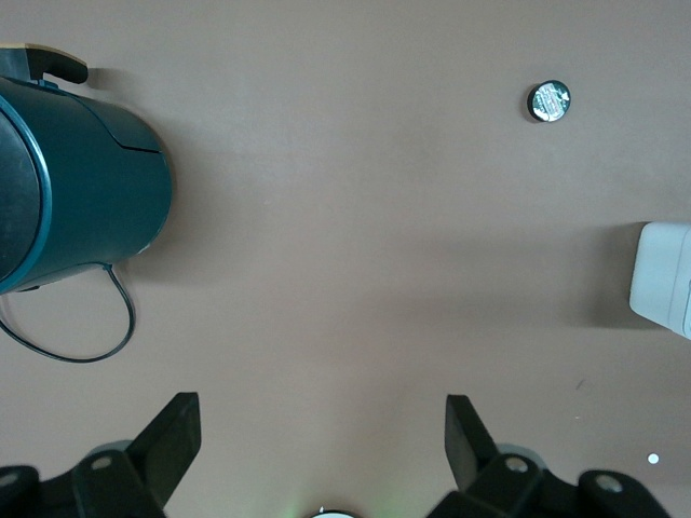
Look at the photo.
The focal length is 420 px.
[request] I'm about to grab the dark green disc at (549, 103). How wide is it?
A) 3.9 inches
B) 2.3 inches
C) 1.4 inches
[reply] B
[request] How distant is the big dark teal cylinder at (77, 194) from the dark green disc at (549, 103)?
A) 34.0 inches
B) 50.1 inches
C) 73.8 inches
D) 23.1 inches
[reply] D
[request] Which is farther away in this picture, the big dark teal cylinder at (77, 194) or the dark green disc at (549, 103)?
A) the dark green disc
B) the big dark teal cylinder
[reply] A
